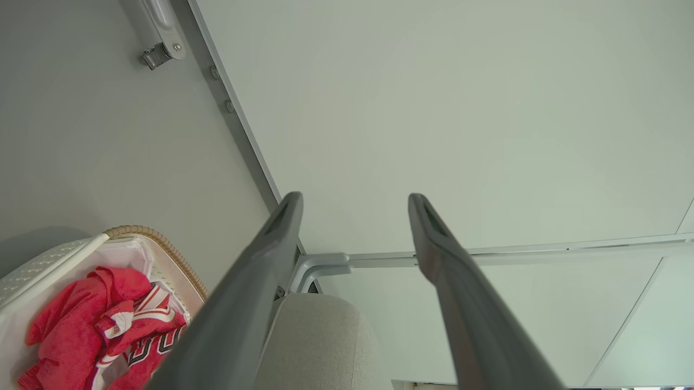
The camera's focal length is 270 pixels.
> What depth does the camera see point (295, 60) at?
58.6 centimetres
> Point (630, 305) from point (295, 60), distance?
132.2 centimetres
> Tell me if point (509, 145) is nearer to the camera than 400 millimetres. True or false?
False
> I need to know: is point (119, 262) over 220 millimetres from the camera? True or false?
True
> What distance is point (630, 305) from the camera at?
85.7 centimetres
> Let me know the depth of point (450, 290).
6.9 centimetres
